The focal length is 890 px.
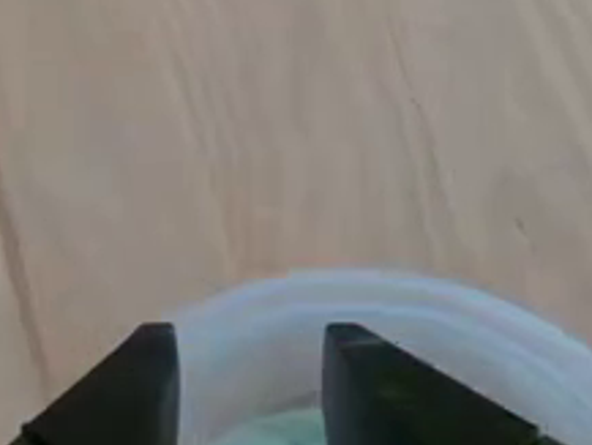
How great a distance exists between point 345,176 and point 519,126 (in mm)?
37

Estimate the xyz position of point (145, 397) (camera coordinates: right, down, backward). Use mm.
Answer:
(-14, 16, -82)

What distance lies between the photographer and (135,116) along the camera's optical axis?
0.639 feet

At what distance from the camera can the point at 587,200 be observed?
0.617 ft

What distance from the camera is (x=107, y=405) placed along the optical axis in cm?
7.9

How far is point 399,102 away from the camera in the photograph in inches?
7.57

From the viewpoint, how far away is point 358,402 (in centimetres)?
9.2

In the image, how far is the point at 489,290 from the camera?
0.612 ft

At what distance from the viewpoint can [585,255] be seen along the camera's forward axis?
0.612ft

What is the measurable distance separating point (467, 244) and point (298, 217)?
3.5 cm

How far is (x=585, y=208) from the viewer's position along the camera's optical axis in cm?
18.8

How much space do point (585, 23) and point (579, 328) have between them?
6.3 cm

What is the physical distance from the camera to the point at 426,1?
0.195 m

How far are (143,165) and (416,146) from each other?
58 millimetres

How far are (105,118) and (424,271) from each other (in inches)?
3.01

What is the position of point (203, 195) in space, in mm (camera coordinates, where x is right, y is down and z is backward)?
(-21, -6, -192)

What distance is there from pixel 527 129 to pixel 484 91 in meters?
0.012

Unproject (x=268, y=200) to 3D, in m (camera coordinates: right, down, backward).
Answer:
(-0.007, -0.005, -0.191)
